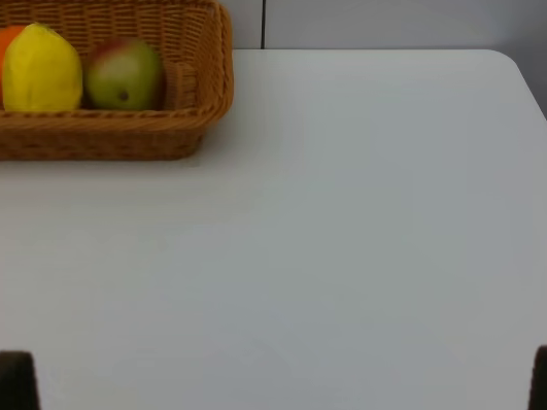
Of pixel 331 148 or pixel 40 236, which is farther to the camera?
pixel 331 148

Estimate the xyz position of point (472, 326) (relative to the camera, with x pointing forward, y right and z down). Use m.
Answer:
(0.445, 0.142, 0.086)

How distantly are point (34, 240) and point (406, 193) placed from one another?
30.8cm

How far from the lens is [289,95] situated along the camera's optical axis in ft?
2.072

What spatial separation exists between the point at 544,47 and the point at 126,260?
0.522 m

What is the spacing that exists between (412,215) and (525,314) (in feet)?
0.386

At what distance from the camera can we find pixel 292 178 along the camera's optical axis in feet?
1.787

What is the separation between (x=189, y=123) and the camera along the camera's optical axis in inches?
19.97

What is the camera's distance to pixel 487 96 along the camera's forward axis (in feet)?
2.108

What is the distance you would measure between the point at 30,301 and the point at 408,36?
1.567ft

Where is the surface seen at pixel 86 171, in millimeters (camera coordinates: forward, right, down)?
(540, -163, -29)

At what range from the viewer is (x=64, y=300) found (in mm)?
445

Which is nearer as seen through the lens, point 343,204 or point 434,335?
point 434,335

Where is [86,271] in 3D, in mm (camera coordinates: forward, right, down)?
(464, -140, 50)

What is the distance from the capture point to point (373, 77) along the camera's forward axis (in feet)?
2.158

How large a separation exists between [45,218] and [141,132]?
0.103 metres

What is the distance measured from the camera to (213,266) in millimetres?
473

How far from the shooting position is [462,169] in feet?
1.846

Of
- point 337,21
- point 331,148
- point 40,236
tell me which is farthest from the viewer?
point 337,21

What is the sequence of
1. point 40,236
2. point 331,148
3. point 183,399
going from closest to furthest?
point 183,399, point 40,236, point 331,148

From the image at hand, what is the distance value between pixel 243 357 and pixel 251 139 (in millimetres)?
231

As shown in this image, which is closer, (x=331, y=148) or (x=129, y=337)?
(x=129, y=337)

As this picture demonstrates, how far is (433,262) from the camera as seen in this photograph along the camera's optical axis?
48.5 centimetres
